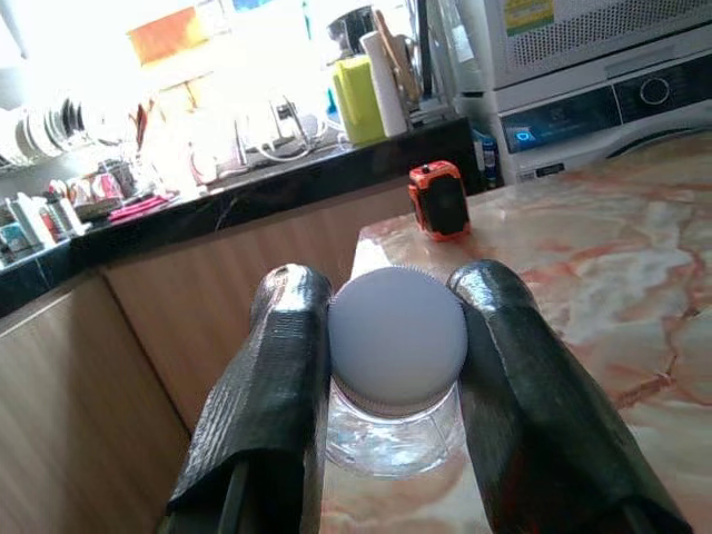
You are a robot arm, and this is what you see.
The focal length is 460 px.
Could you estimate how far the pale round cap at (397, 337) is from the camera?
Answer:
The distance between the lens and the pale round cap at (397, 337) is 8.4 cm.
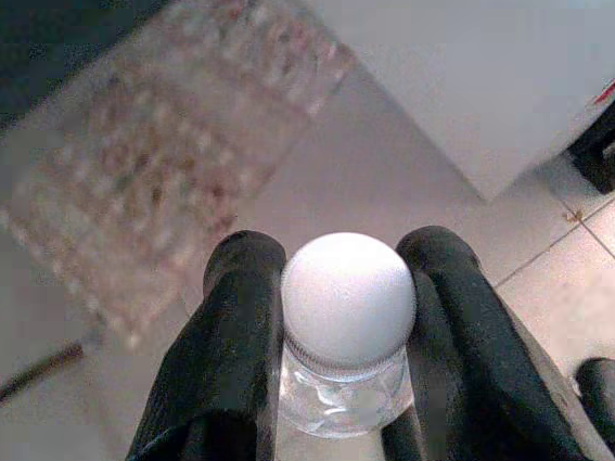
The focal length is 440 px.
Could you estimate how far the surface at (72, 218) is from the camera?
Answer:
The distance between the lens and the surface at (72, 218) is 76.7 cm.
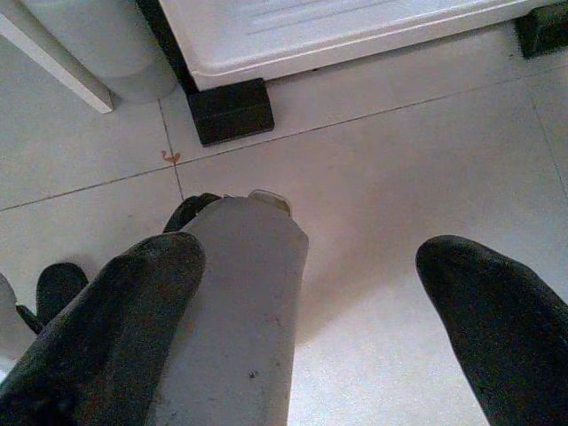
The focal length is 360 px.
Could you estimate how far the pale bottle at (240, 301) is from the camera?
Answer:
The distance between the lens and the pale bottle at (240, 301) is 11.5 cm.
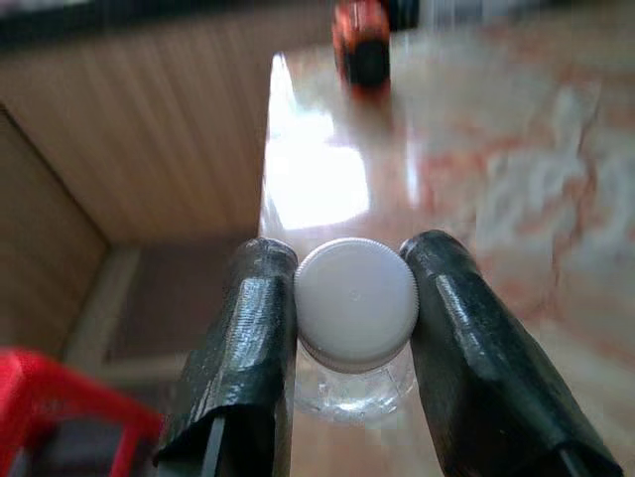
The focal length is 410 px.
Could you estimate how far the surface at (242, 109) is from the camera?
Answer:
The distance between the lens and the surface at (242, 109) is 103.7 cm.
